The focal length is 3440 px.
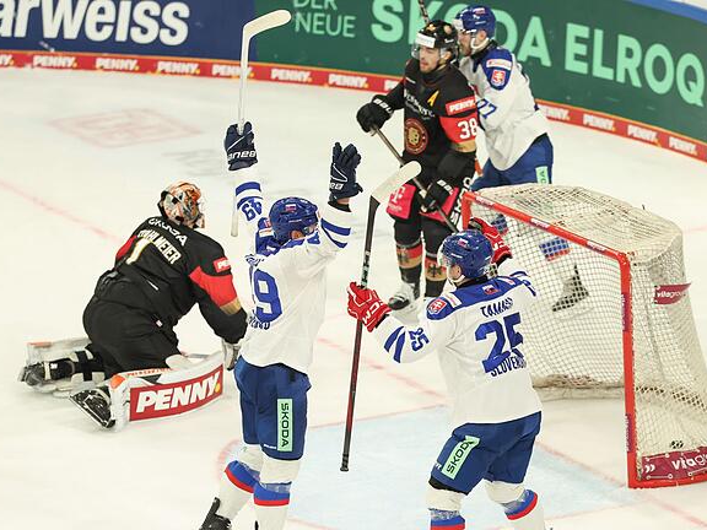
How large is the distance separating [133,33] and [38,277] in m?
9.40

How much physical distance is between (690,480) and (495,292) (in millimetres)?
3207

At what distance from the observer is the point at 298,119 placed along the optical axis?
2986cm

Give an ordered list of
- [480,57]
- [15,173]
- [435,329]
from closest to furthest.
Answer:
[435,329] < [480,57] < [15,173]

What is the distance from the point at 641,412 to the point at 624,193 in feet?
31.7

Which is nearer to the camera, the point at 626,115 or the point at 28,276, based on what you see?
the point at 28,276

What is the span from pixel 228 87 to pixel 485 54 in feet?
33.3

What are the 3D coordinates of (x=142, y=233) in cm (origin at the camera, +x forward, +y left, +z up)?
(1853, 113, 17)

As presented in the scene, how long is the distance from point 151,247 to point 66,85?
41.8 feet

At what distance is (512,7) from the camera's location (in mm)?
29866

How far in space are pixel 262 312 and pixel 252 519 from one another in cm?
173

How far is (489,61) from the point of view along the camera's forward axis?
2124 cm

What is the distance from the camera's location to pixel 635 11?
93.6 ft

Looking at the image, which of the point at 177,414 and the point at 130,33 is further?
the point at 130,33

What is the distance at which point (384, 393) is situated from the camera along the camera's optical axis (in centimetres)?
1938

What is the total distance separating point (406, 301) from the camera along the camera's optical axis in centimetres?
2160

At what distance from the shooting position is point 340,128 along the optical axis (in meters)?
29.5

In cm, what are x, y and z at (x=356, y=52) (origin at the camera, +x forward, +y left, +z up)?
(3136, -3, 194)

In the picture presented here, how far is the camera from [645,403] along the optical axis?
56.6ft

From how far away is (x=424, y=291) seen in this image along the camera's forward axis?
22.8 metres

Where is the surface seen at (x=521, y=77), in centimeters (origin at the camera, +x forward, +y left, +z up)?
(2179, -106, 118)

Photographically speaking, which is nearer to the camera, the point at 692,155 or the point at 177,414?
the point at 177,414

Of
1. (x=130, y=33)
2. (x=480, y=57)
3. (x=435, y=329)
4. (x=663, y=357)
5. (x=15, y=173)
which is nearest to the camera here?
(x=435, y=329)
